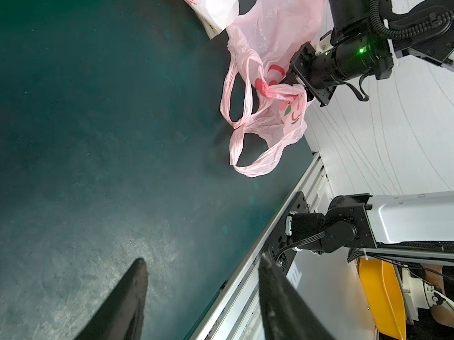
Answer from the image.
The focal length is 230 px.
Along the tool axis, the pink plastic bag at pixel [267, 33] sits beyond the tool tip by 40 cm.
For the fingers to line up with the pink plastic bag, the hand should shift 12 cm to the right.
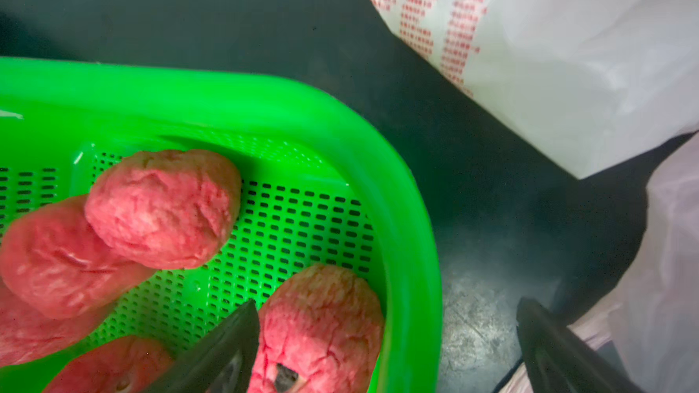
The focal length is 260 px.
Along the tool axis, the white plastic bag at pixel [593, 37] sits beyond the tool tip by 5 cm.
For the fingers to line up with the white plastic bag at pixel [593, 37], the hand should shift 8 cm to the right.
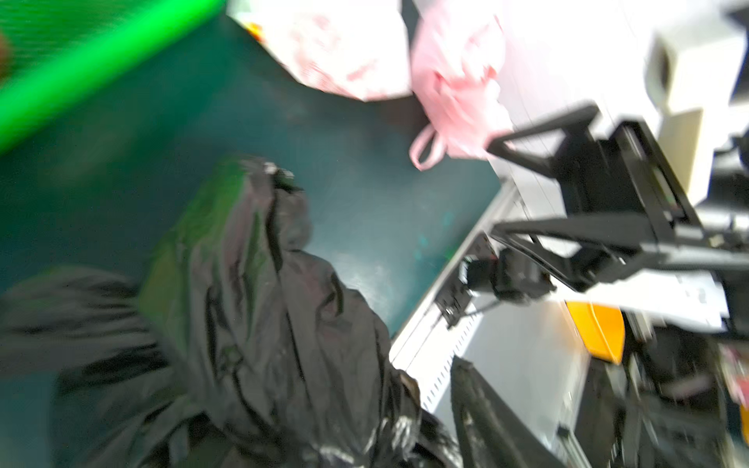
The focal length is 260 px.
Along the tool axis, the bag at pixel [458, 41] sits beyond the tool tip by 39 cm.
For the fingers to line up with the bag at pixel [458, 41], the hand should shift 13 cm to the right.
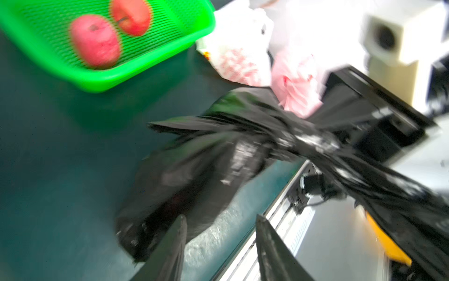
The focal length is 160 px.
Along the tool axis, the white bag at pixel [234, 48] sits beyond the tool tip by 43 cm.
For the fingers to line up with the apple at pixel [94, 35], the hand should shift 21 cm to the left.
